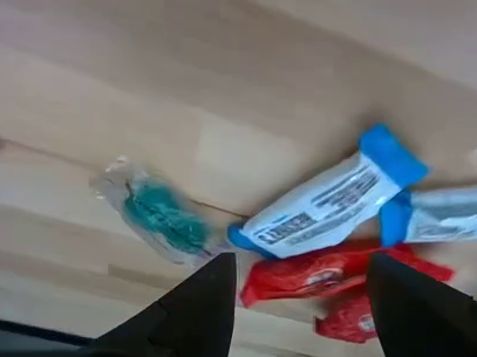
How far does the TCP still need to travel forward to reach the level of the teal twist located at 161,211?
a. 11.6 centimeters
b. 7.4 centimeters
b
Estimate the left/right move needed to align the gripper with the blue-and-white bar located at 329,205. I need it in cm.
1.2 centimeters right.
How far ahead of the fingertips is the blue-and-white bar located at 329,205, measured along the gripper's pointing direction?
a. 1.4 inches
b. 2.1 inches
b
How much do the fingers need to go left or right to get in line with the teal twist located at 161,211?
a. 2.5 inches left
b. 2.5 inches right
a
